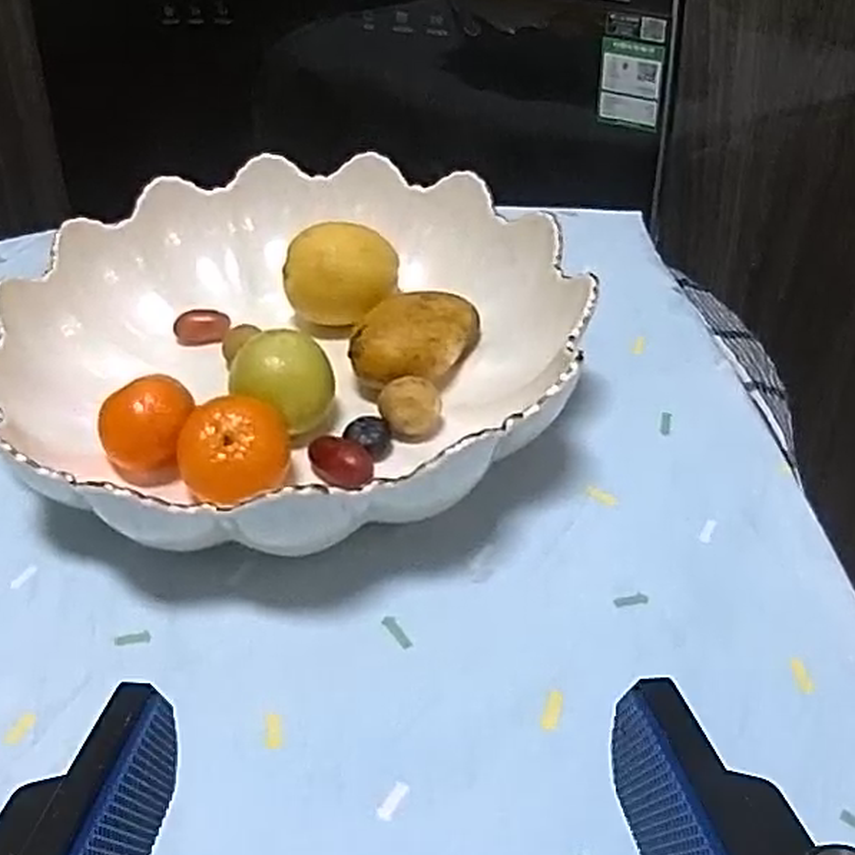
> Does nudging the small brown round fruit seen at x=414, y=406 on its left side, as the camera sees it, move it closer or farther, relative to the green apple?
farther
> If you counted objects on each side of the photo's vertical midline, which side's count, right or left, would include the green apple?
left
